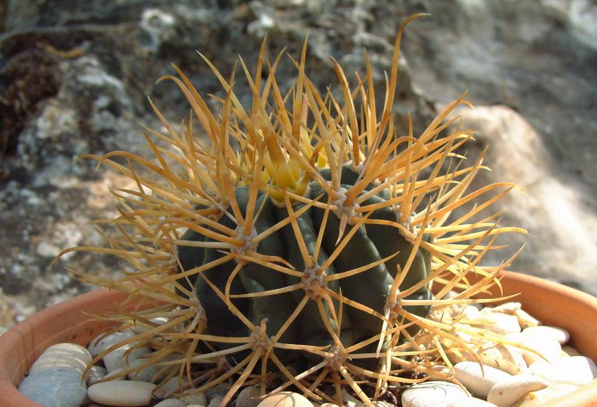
the green cactus body at (290, 251) distance from lens: 30.1 centimeters.
the smooth stone at (62, 358) z-depth: 35.1 centimeters.
the spot at (344, 215) observed depth: 29.5 centimeters.
the spot at (38, 339) depth: 36.3 centimeters.
lens-to-spot at (71, 308) distance: 38.4 centimeters.
the spot at (560, 294) depth from viewpoint: 38.2 centimeters.
the spot at (344, 215) → the green cactus body at (290, 251) length: 2.3 centimeters.
